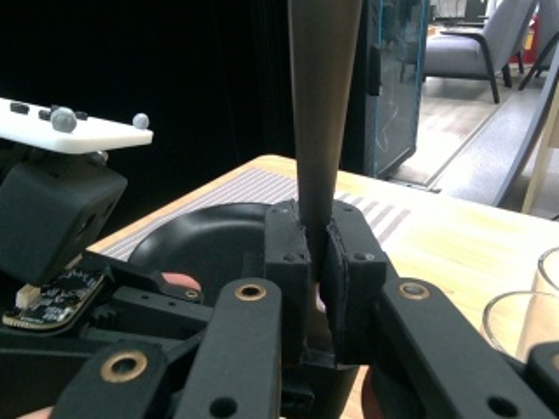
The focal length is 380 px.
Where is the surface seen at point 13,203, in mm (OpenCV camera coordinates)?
(-65, -1, 91)

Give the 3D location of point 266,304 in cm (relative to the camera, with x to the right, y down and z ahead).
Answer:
(-0.2, 1.7, 6.6)

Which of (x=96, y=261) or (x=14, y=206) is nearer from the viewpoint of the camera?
(x=14, y=206)

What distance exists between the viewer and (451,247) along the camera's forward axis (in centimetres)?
42.7

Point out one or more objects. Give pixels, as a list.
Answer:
- dark strip (320, 105)

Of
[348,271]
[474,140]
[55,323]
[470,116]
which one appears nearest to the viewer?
[348,271]

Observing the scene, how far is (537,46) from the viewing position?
11.258 feet

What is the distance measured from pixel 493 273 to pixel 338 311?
0.371m

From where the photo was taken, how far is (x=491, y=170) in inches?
78.63

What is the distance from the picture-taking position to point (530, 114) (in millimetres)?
2680

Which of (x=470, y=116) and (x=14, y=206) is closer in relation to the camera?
(x=14, y=206)

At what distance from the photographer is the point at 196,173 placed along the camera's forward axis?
1473mm

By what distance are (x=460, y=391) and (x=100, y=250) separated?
0.499 m

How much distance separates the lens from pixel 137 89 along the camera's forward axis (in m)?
1.188

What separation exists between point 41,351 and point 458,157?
2.351m

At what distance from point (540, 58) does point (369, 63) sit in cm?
265.5

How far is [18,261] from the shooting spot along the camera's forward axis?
94 mm

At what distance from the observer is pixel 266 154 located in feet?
5.623
